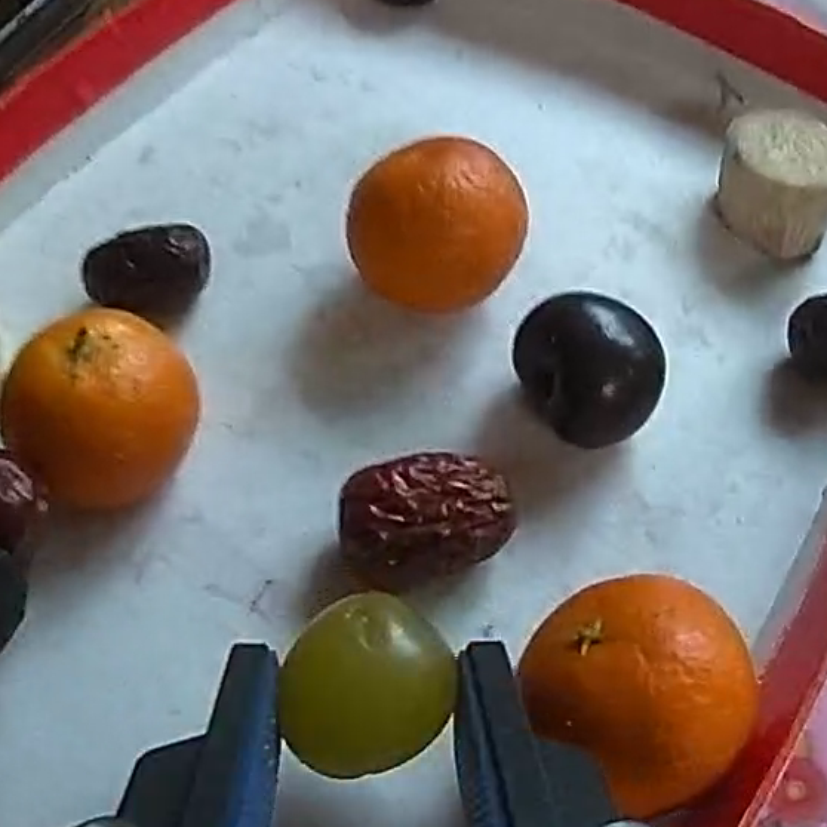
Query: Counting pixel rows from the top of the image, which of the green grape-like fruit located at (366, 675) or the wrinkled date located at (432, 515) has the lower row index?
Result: The wrinkled date
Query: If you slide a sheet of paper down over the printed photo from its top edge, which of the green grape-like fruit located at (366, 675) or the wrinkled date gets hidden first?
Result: The wrinkled date
